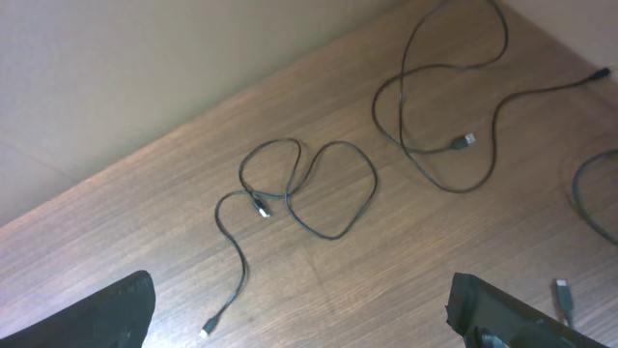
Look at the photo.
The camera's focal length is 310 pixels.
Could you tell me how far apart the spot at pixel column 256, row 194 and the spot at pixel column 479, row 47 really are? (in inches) 16.8 in.
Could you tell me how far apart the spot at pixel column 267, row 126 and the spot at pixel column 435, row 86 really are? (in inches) 10.7 in.
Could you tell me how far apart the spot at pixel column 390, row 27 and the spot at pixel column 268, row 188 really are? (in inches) 14.1 in.
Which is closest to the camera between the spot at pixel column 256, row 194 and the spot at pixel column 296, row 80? The spot at pixel column 256, row 194.
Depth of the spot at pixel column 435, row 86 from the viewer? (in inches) 19.1 in.
